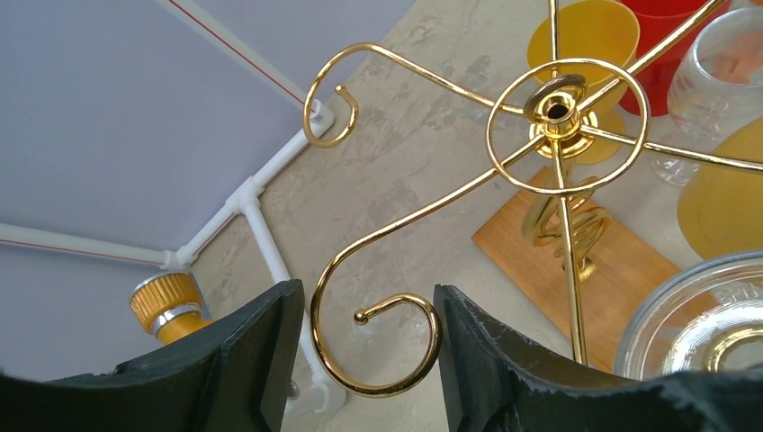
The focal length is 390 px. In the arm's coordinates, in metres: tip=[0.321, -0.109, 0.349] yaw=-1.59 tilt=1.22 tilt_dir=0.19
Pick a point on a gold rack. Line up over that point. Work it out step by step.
Gold rack: at (573, 98)
Going straight down, the gripper lands at: (523, 327)
Gap right in the image ≈ 0.080 m
Gap up in the image ≈ 0.059 m
Image right, in the arm's axes = (cos(yaw), sin(yaw)) = (cos(-1.59), sin(-1.59)) = (-0.019, -1.000)
Image up, in the arm's axes = (-sin(yaw), cos(yaw)) = (1.000, -0.019)
Move = gap right * image right + gap up * image up = 0.080 * (-0.019, -1.000) + 0.059 * (1.000, -0.019) = (0.057, -0.081) m
Goal = tip + move = (0.321, -0.109) + (0.057, -0.081) = (0.378, -0.190) m
Distance to move = sqrt(0.057^2 + (-0.081)^2) = 0.099 m
Already lined up (within 0.02 m)? 0.099 >= 0.02, so no
